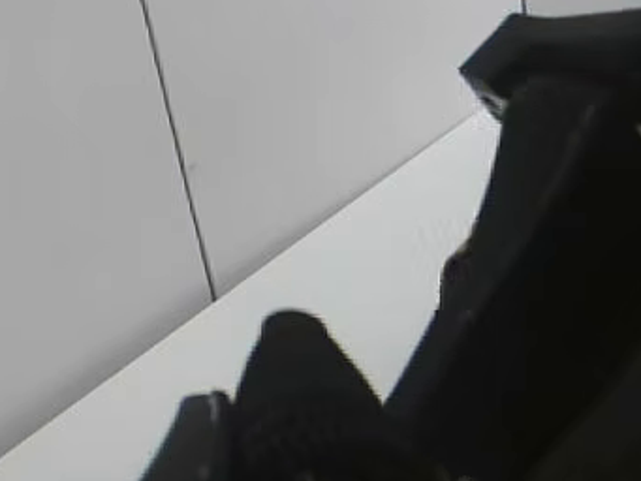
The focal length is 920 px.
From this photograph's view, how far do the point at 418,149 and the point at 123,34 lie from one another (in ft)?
1.039

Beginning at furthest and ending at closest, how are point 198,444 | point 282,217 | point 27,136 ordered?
point 282,217 → point 27,136 → point 198,444

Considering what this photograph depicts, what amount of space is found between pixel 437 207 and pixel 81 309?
0.891ft

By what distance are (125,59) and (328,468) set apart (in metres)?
0.423

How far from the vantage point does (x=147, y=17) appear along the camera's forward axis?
49.2cm

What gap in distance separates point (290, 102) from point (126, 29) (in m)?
0.148

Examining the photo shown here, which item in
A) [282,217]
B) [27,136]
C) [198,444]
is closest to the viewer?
[198,444]

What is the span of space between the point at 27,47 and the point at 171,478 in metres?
0.387

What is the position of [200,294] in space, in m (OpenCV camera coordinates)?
(-0.077, 0.034, 0.588)

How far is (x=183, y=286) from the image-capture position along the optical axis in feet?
1.882

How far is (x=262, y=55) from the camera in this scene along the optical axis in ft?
1.873

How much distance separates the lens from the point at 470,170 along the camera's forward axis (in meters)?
0.706

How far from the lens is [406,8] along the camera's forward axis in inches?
26.56

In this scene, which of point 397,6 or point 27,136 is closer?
point 27,136

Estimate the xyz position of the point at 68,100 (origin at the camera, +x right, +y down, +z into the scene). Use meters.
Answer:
(-0.130, -0.073, 0.467)

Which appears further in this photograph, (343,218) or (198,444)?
(343,218)

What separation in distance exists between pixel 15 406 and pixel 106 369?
0.203ft

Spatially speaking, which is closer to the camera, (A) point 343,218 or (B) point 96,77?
(B) point 96,77

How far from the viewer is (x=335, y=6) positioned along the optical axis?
24.07 inches

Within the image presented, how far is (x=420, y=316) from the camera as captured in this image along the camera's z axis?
55.3cm

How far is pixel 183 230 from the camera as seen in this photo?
0.560m

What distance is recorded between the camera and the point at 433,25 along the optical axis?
0.706 meters

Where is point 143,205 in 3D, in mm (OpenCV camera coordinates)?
(-102, -20, 528)
